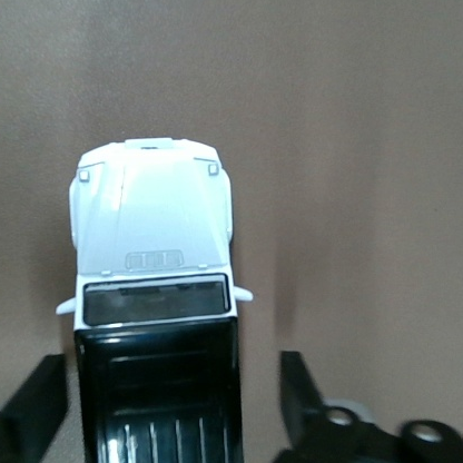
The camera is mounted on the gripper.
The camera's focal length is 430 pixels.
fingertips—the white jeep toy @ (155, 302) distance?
58 mm
